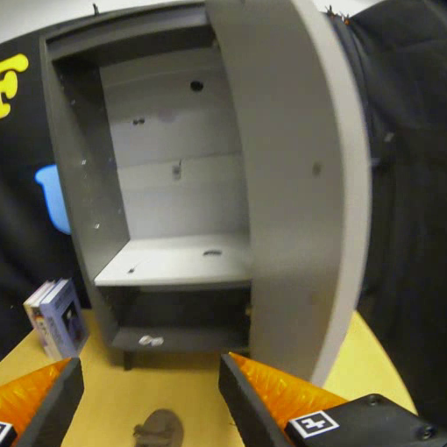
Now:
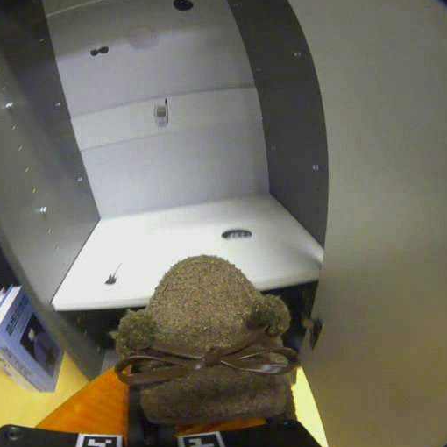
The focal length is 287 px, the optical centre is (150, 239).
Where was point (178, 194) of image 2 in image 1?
[182, 227]
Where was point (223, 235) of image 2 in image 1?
[204, 253]
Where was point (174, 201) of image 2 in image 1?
[182, 231]
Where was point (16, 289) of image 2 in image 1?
[64, 281]
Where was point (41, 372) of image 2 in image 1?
[70, 343]
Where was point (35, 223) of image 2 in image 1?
[91, 234]
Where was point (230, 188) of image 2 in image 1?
[217, 226]
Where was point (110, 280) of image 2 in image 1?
[131, 271]
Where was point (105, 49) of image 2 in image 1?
[142, 120]
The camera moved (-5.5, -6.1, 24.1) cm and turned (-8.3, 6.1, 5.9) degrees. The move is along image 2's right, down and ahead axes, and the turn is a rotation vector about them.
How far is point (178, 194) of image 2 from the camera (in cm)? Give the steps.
In image 1: (182, 227)
Lens distortion: too large to triangulate
Estimated depth ≈ 55.9 cm
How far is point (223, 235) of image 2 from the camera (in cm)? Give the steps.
In image 1: (204, 253)
Lens distortion: small
Without the rotation = (204, 253) rotated by (8.3, -6.1, -5.9) degrees = (172, 207)
Disparity in x = 172 − 223 = -51 px
Pixels from centre = 172 − 150 = 22 px
Depth = (focal length × move right − pixels from centre × move ahead) / disparity = (287 × (-5.5) − 22 × 24.1) / (-51) = (-1578.5 − 530.2) / (-51) = -2108.7 / (-51) = 41.3 cm
